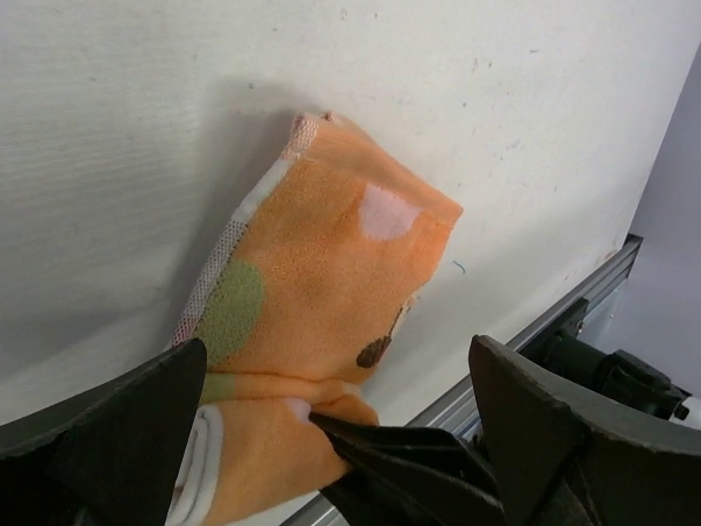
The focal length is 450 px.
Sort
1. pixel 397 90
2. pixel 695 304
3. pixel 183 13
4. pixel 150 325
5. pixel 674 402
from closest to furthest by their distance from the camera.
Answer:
pixel 183 13
pixel 150 325
pixel 397 90
pixel 674 402
pixel 695 304

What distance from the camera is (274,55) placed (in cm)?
15.9

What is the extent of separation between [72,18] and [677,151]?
28.68 inches

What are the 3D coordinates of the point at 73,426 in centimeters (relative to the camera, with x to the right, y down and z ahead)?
(-4.9, 2.9, 8.0)

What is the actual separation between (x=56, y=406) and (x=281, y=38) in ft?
0.429

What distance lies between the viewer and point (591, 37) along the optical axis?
12.48 inches

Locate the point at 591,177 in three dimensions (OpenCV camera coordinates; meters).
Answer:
(0.234, -0.083, 0.431)

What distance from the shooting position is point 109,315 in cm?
15.6

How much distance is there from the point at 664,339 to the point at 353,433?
71.3 centimetres

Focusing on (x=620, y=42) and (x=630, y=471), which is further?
(x=620, y=42)

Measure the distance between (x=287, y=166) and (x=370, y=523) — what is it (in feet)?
0.508

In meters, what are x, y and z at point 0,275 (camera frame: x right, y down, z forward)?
(-0.098, 0.003, 0.129)

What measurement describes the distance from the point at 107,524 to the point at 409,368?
254 millimetres

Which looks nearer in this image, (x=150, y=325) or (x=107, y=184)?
(x=107, y=184)

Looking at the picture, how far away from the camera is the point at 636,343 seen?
752 millimetres

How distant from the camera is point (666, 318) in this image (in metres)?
0.703

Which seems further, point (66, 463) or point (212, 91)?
point (212, 91)

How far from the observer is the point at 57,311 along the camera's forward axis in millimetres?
143

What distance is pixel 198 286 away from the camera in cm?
16.6

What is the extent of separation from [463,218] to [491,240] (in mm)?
54

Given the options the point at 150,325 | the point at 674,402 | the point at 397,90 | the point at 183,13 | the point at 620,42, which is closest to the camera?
the point at 183,13

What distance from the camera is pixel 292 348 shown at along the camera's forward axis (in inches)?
7.90

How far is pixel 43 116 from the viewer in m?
0.121
